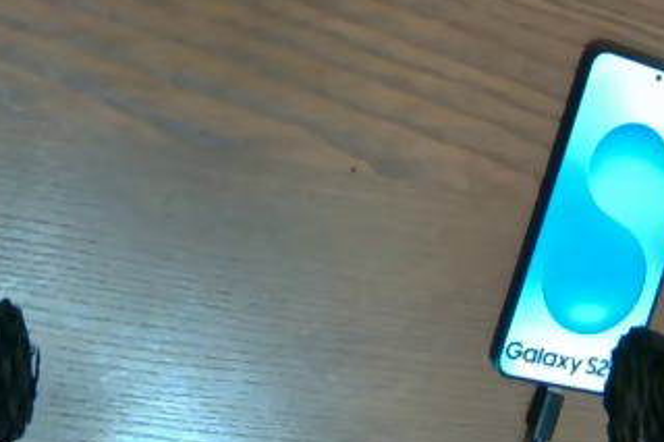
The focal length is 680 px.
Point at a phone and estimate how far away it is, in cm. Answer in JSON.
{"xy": [644, 102], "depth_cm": 31.0}
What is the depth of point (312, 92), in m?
0.279
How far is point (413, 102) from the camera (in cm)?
29.1
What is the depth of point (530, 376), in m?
0.313
